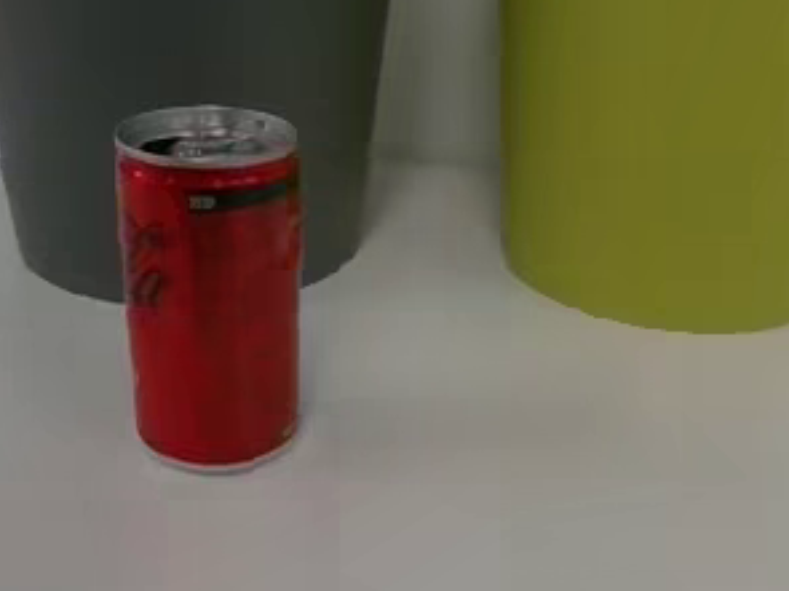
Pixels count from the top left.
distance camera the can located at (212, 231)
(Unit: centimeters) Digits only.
29.2
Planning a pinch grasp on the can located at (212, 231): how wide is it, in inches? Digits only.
2.0
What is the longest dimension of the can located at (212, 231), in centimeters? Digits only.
11.3
